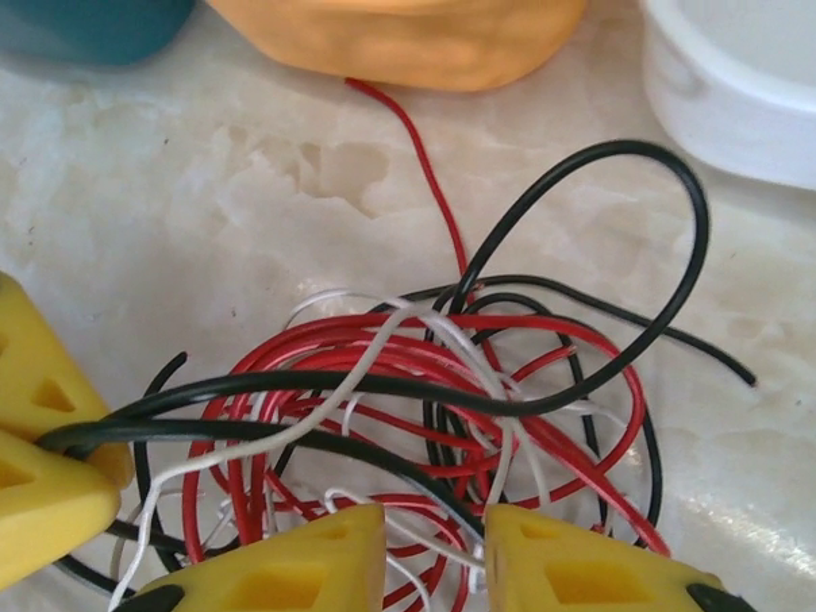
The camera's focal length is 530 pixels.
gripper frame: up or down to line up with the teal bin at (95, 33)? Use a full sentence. For pointing at the teal bin at (95, 33), the required vertical shift in the gripper's own frame is up.
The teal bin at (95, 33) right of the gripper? no
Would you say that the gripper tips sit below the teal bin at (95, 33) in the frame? Yes.
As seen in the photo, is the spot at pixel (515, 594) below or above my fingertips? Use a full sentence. The spot at pixel (515, 594) appears below the fingertips in the photo.
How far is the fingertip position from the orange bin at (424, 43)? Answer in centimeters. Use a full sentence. The gap from the gripper tips to the orange bin at (424, 43) is around 13.6 centimeters.
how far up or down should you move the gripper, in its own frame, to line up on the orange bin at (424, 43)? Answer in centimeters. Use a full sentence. The TCP, moving up or down in the gripper's frame to center on the orange bin at (424, 43), needs to go 8.1 centimeters up.
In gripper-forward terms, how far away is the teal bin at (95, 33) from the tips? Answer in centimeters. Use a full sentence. Ignoring sideways offset, the teal bin at (95, 33) is ahead of the fingertips along the tool axis by 17.4 centimeters.
